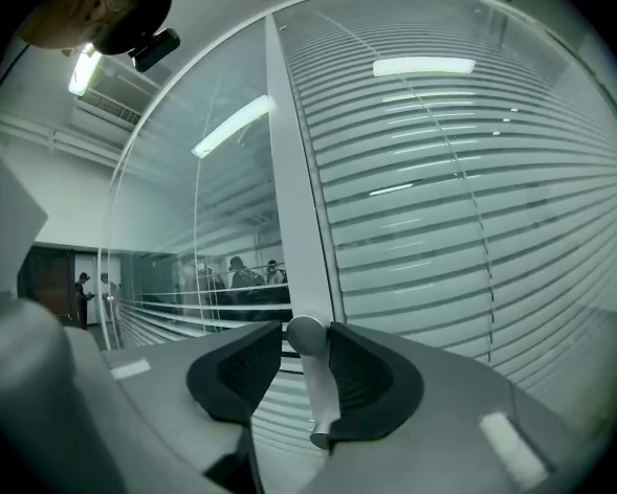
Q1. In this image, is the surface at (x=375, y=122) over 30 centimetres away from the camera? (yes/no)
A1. no

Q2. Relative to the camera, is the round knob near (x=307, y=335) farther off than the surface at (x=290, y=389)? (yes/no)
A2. no

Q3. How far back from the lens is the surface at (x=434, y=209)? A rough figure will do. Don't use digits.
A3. twelve centimetres

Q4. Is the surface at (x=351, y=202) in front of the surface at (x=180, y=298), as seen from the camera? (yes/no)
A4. yes

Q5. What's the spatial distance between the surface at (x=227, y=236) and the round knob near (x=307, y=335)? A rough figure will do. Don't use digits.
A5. seventeen centimetres

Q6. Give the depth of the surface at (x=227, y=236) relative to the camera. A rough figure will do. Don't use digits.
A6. twenty centimetres

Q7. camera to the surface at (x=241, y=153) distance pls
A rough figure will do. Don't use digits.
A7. twenty-one centimetres

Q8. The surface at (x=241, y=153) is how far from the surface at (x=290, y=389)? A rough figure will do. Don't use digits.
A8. thirty-three centimetres

